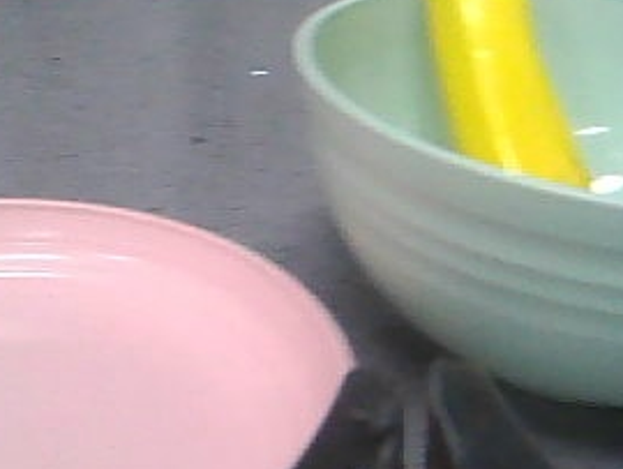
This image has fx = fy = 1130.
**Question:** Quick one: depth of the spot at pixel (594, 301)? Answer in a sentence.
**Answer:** It's roughly 274 mm from the lens.

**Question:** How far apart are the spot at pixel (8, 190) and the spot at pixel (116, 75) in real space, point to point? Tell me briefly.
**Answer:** Straight line: 134 mm.

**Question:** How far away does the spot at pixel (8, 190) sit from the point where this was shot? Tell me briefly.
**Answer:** Estimated at 450 mm.

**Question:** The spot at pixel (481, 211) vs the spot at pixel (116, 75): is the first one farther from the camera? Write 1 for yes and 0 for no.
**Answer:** 0

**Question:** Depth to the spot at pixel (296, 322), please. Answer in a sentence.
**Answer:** The spot at pixel (296, 322) sits about 335 mm away.

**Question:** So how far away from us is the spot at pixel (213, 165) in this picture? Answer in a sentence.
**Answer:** The spot at pixel (213, 165) sits about 487 mm away.

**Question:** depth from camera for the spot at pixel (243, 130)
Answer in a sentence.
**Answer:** The depth is 524 mm.

